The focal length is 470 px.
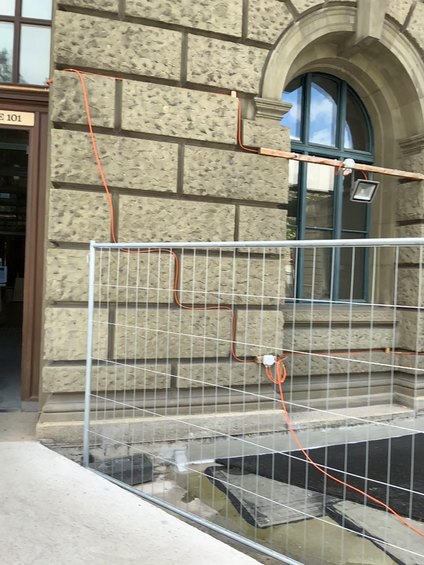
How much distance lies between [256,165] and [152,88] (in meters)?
1.19

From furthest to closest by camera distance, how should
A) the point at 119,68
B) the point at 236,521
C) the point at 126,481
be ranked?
the point at 119,68, the point at 126,481, the point at 236,521

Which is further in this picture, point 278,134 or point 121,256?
point 278,134

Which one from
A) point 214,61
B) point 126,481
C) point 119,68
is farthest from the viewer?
point 214,61

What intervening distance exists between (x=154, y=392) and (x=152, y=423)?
10.7 inches

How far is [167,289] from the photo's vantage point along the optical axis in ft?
14.1

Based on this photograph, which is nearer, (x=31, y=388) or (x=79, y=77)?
(x=79, y=77)

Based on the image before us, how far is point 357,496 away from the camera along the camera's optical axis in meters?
3.76

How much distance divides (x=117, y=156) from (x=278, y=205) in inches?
63.7

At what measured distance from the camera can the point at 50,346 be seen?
4.03 m

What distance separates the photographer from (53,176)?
4035 millimetres

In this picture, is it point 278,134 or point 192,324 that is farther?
point 278,134

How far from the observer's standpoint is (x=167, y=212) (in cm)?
432

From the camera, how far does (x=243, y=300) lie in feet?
14.9

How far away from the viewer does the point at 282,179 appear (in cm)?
469

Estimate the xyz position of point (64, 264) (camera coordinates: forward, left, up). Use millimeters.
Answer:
(4039, 1275, 137)

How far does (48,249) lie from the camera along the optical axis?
13.3 feet

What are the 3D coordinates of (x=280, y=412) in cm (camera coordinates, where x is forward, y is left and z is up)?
(464, -66, -130)

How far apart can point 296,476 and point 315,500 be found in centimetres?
43

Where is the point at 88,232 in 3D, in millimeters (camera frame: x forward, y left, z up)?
(4102, 1084, 428)

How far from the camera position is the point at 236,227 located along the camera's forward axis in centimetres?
452

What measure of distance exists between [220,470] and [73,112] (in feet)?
11.1

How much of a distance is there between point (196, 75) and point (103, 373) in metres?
2.84
